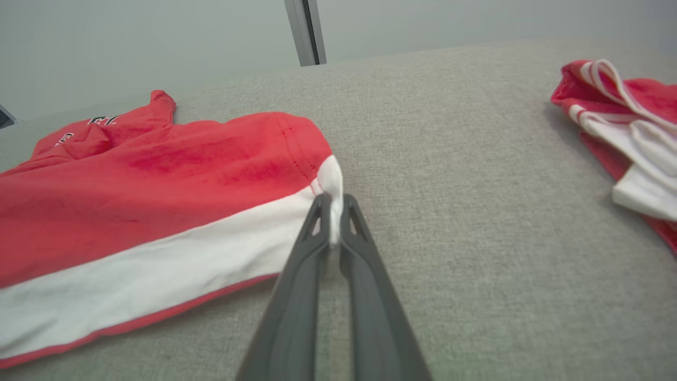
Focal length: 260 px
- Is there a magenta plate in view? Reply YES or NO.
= NO
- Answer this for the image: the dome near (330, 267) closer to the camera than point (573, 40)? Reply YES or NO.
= Not found
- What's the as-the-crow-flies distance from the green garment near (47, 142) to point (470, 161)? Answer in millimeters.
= Green garment not found
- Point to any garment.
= (158, 174)
